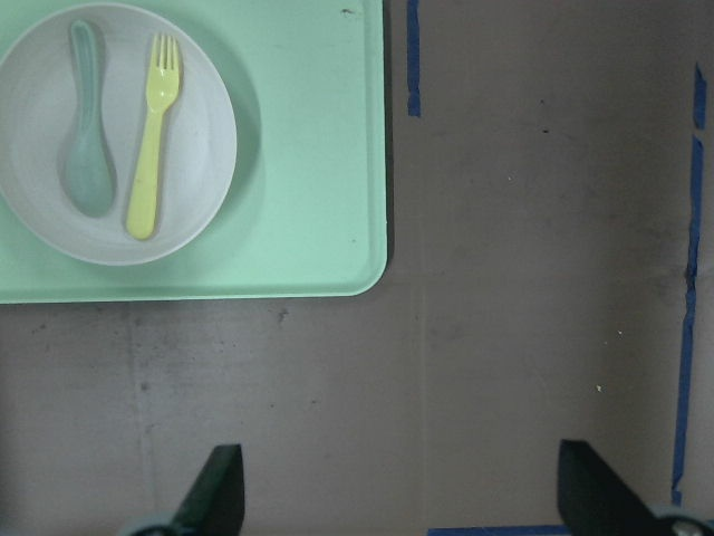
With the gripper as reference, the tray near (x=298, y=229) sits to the left.
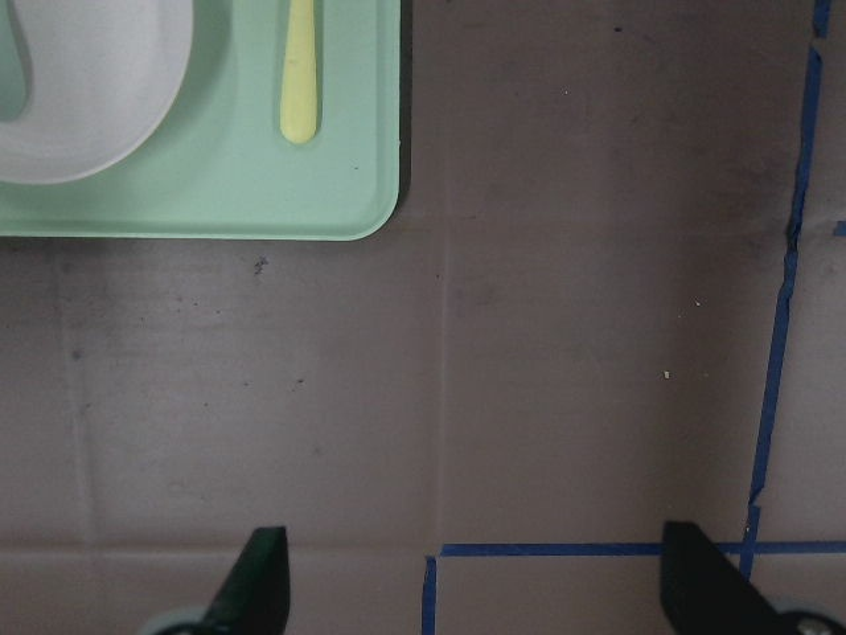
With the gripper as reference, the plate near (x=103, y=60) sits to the left.
